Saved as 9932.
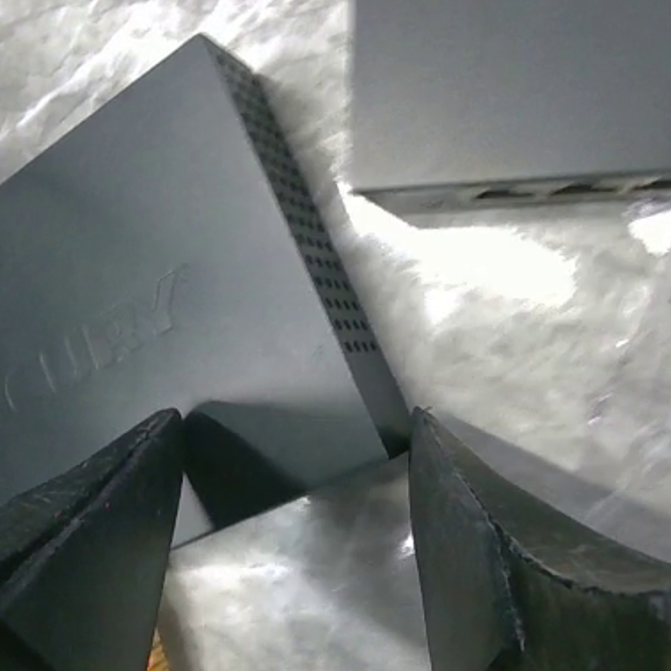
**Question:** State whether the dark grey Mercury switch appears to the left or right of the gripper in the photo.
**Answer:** left

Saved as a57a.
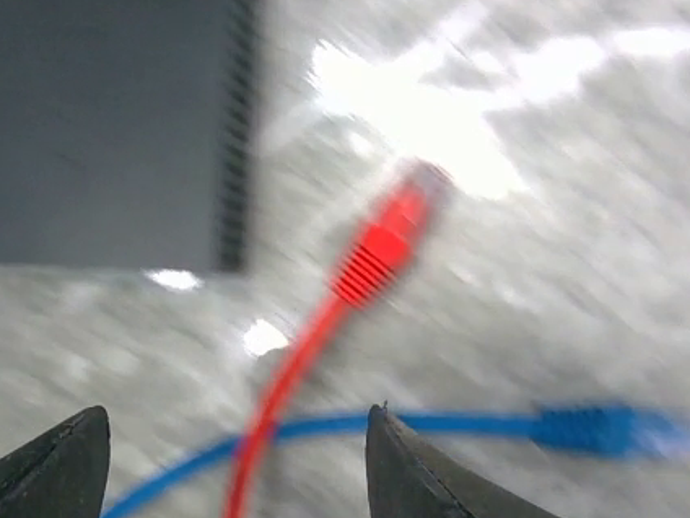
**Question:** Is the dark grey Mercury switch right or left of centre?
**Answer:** left

